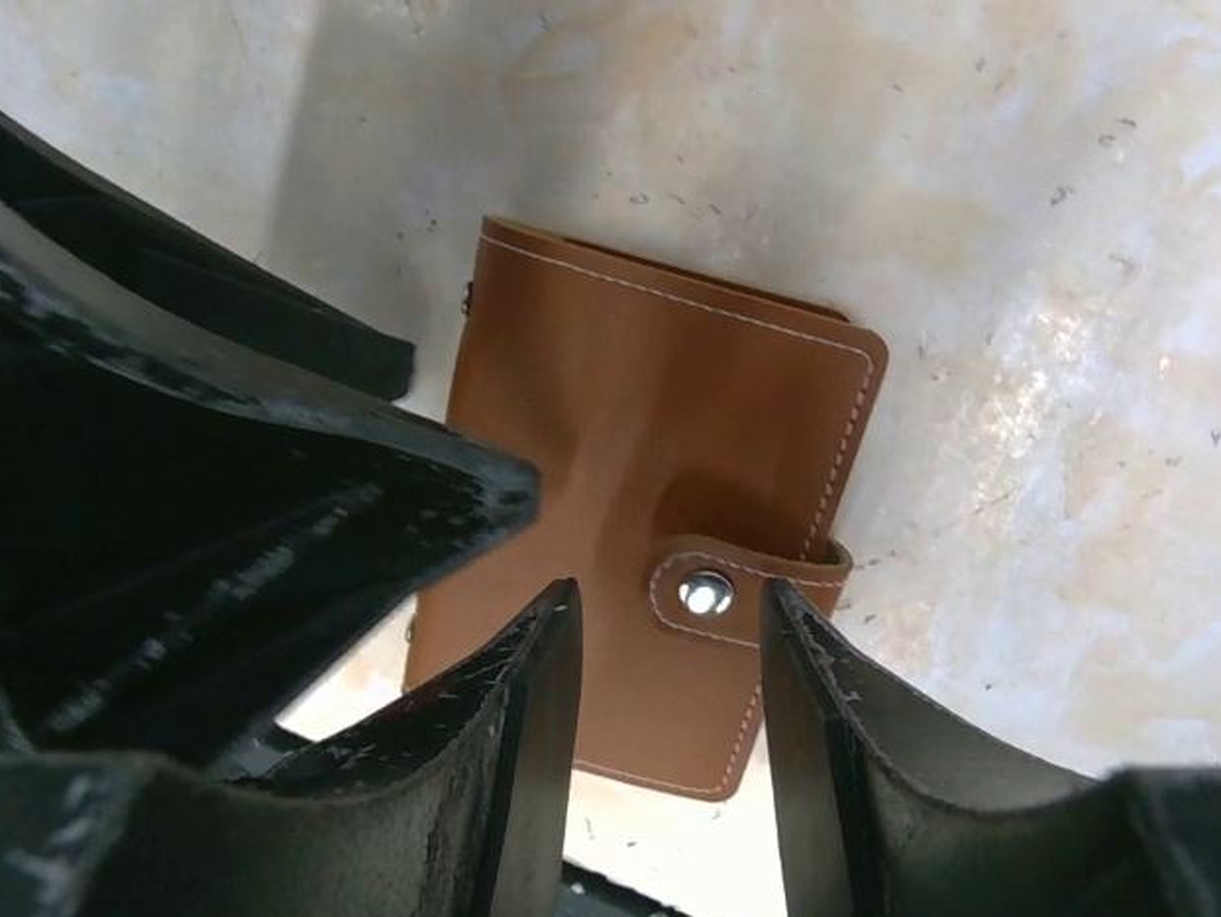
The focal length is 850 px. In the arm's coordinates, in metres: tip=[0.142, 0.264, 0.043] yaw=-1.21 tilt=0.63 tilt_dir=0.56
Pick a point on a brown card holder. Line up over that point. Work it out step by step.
Brown card holder: at (678, 387)
Where the gripper would land: (679, 573)
Gap right in the picture: about -0.001 m
Gap up in the picture: about 0.035 m
Picture right, in the arm's axes = (cos(yaw), sin(yaw)) = (cos(-1.21), sin(-1.21)) = (0.353, -0.936)
Picture up, in the arm's axes = (-sin(yaw), cos(yaw)) = (0.936, 0.353)
Move = gap right * picture right + gap up * picture up = -0.001 * (0.353, -0.936) + 0.035 * (0.936, 0.353) = (0.032, 0.013) m
Goal = tip + move = (0.142, 0.264) + (0.032, 0.013) = (0.174, 0.277) m
Distance to move = sqrt(0.032^2 + 0.013^2) = 0.035 m
Lined up before moving (within 0.02 m)? 0.035 >= 0.02, so no
